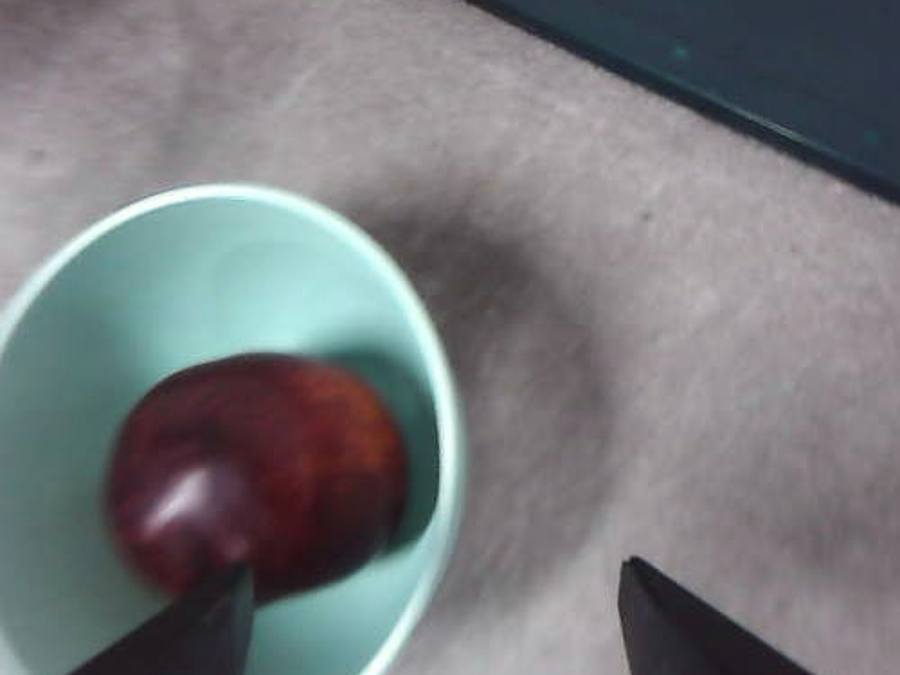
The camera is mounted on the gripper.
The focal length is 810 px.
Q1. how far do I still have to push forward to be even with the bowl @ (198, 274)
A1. 9.1 centimetres

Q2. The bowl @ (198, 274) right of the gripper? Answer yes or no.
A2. no

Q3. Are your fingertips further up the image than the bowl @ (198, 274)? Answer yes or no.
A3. no

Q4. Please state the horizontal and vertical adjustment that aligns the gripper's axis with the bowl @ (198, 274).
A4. 5.8 centimetres to the left and 2.8 centimetres up

